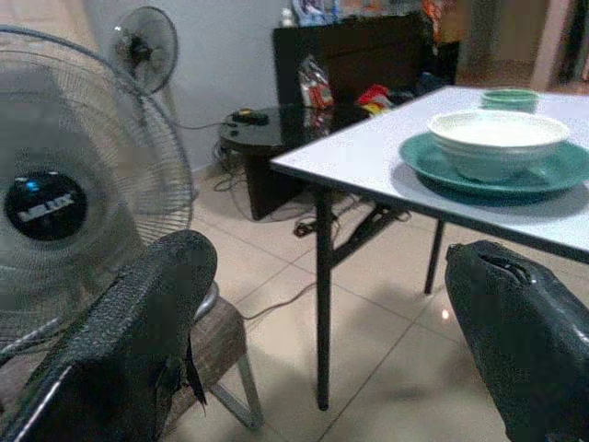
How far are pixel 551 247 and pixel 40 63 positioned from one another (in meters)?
0.67

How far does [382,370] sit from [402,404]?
104 millimetres

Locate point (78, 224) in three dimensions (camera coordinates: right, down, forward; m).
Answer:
(-0.309, 0.003, 0.531)

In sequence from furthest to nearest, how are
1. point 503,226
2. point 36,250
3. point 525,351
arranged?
point 36,250 → point 503,226 → point 525,351

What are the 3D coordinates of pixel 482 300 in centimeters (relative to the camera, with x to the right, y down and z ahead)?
(4.0, 1.7, 8.1)

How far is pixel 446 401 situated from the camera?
925mm

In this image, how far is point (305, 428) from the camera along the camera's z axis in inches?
35.78

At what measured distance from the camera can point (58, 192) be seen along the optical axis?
1.671 ft

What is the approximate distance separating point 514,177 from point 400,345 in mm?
722

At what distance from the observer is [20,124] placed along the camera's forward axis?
0.49 metres

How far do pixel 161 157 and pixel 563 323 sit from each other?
0.62 meters

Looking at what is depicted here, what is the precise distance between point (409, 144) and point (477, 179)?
0.351 ft

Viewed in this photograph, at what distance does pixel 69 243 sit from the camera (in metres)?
0.53

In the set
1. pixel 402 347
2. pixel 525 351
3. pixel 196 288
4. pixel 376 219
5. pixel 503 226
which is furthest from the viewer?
pixel 402 347

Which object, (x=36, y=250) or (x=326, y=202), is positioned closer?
(x=36, y=250)

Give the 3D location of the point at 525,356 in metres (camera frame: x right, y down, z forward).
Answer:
(0.042, 0.024, 0.067)

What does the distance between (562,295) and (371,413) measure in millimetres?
982

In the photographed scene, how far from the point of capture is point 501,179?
467 millimetres

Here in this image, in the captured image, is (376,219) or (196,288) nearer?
(196,288)

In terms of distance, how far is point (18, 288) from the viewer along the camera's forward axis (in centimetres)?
52.1

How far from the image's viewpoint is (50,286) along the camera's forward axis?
21.50 inches

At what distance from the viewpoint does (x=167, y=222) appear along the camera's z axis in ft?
2.12

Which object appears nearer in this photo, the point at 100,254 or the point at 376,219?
the point at 100,254
